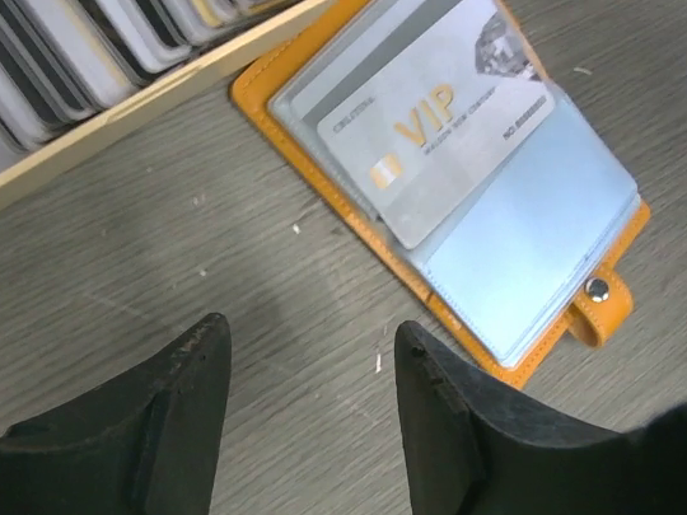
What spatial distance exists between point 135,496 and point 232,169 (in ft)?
0.401

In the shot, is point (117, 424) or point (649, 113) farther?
point (649, 113)

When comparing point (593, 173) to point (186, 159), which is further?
point (593, 173)

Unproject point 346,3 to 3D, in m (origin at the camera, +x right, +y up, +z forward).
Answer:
(0.001, 0.085, 0.184)

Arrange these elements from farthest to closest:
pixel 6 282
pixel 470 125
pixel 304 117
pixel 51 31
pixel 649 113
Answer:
pixel 649 113
pixel 470 125
pixel 304 117
pixel 6 282
pixel 51 31

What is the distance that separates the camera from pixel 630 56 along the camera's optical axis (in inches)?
9.67

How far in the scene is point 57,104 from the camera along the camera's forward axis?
4.96 inches

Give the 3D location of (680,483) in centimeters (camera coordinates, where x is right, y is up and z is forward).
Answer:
(2.2, -1.5, 3.7)

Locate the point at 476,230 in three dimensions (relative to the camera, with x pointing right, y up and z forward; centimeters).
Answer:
(4.8, 1.0, 20.3)

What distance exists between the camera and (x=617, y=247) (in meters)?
0.234

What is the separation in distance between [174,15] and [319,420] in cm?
13.4

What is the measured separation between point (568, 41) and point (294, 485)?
20.5cm

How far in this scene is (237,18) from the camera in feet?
0.447

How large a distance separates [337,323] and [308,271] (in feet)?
0.071

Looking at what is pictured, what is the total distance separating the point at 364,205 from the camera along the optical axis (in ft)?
0.612

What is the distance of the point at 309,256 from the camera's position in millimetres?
188

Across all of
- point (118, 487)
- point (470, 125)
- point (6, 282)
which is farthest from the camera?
point (470, 125)

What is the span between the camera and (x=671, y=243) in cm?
26.0

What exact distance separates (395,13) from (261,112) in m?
0.058

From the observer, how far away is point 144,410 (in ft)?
0.269

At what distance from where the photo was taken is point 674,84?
258 mm

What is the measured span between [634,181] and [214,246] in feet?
0.558

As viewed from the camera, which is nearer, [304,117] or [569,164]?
[304,117]
